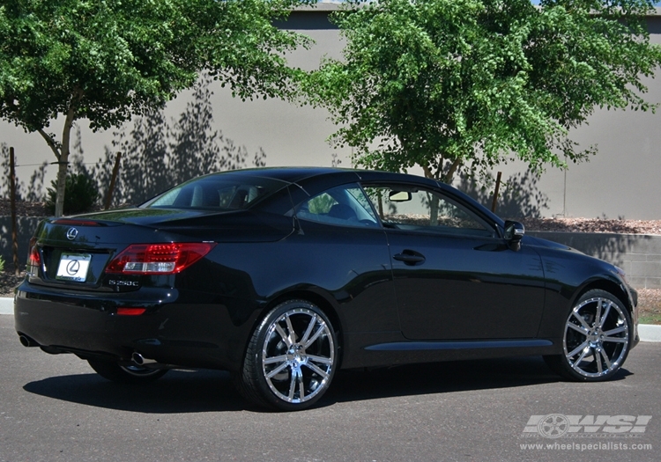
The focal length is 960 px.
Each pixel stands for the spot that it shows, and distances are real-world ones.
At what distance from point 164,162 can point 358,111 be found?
20.1 feet

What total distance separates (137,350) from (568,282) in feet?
11.4

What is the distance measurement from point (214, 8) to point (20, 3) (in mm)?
2816

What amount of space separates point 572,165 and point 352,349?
12.3 metres

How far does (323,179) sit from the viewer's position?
261 inches

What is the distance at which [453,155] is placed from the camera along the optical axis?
536 inches

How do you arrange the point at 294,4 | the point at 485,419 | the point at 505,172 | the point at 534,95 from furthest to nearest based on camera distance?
the point at 505,172 → the point at 294,4 → the point at 534,95 → the point at 485,419

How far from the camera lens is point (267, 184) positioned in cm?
654

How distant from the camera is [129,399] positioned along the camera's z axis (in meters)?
6.51

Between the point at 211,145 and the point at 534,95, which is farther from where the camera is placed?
the point at 211,145

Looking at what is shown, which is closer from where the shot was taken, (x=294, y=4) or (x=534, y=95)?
(x=534, y=95)

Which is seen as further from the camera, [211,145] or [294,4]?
[211,145]

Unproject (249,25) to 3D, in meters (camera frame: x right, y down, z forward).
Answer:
(-1.15, -2.94, 13.72)

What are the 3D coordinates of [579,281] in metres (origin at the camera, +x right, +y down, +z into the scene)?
(1.94, 0.39, 7.48)

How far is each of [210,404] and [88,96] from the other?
30.4ft

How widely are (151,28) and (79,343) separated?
7.34m

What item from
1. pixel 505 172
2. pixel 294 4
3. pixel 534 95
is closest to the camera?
pixel 534 95

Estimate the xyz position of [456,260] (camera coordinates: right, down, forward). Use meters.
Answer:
(0.90, 0.21, 6.83)

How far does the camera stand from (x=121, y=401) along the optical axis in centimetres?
644

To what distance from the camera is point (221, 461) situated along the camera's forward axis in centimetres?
491

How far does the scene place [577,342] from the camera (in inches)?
299

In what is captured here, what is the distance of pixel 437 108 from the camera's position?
13.0 meters

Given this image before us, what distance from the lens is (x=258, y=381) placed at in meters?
5.88
